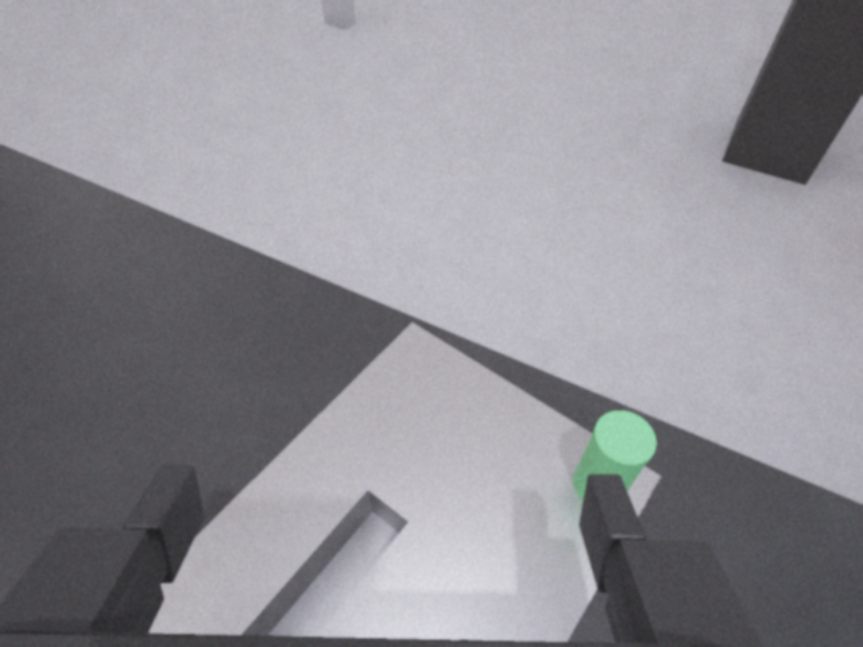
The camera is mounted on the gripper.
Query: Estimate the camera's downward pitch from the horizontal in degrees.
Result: 52
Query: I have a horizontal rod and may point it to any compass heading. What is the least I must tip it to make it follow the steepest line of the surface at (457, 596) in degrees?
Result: 0
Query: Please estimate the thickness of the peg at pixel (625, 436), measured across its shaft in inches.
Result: 0.8
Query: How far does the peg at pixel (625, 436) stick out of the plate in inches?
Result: 1.6
